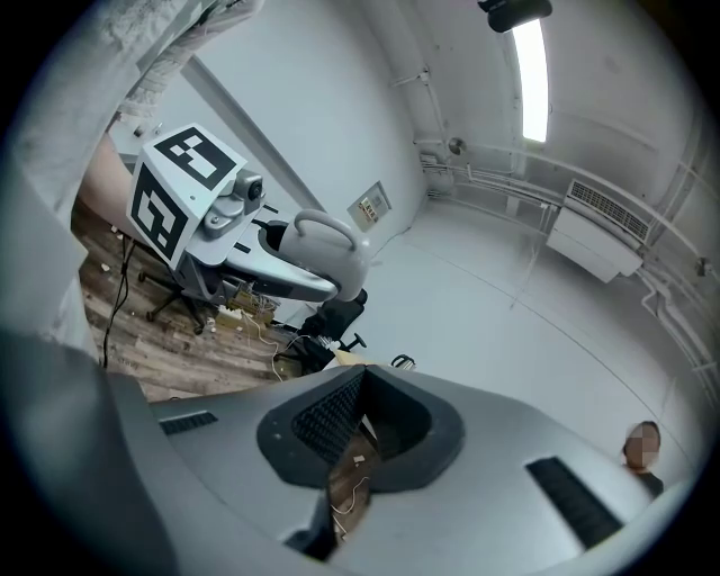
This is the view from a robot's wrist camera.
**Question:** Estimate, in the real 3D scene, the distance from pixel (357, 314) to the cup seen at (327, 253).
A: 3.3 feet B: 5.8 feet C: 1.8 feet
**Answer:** B

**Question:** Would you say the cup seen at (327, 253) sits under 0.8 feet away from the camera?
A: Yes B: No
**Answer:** A

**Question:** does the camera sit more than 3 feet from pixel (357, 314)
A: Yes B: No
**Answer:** A

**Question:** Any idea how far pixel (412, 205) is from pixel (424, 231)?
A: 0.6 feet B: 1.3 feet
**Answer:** B

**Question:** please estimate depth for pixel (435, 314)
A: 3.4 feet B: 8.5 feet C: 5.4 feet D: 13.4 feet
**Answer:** C

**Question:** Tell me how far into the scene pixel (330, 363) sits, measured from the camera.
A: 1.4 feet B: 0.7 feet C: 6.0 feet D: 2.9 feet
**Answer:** D

